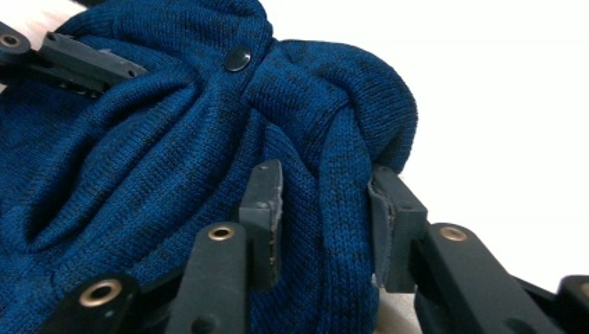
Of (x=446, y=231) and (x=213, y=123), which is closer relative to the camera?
(x=446, y=231)

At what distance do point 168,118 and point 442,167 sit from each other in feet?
0.352

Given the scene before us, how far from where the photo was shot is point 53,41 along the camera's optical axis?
9.5cm

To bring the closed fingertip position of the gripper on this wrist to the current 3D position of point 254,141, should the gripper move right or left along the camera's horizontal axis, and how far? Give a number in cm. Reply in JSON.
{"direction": "left", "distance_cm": 2.2}

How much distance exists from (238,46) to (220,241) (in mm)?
74

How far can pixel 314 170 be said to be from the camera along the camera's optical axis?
9.3 centimetres

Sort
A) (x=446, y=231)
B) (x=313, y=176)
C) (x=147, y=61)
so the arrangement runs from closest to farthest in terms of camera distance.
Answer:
1. (x=446, y=231)
2. (x=313, y=176)
3. (x=147, y=61)

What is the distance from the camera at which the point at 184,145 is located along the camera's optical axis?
9.8 cm

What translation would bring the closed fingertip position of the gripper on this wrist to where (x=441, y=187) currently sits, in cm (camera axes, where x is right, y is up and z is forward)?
(5.1, -0.2, 1.0)

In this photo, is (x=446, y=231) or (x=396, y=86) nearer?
(x=446, y=231)

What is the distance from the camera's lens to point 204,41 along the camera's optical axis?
0.381ft

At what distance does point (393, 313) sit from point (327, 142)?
6.7 centimetres

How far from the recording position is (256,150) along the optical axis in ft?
0.339

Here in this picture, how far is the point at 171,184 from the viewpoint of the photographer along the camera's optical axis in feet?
0.311

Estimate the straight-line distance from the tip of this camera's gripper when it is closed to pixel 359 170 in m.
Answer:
0.028

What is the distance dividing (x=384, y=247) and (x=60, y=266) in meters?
0.097

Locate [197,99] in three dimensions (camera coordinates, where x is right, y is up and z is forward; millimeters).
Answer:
(-33, 23, 105)

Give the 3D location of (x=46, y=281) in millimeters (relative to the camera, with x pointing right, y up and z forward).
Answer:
(-74, -35, 90)

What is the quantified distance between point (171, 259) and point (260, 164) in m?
0.040

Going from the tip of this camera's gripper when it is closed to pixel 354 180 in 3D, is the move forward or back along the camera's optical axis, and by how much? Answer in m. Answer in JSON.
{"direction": "back", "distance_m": 0.026}

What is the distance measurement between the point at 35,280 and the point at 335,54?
116 millimetres

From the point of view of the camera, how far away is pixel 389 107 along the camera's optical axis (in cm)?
9.3

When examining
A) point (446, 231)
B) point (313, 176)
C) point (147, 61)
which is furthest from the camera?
point (147, 61)

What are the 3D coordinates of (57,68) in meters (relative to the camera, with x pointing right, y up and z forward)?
(-0.077, 0.032, 0.098)

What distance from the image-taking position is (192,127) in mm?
99

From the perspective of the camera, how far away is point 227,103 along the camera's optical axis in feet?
0.328
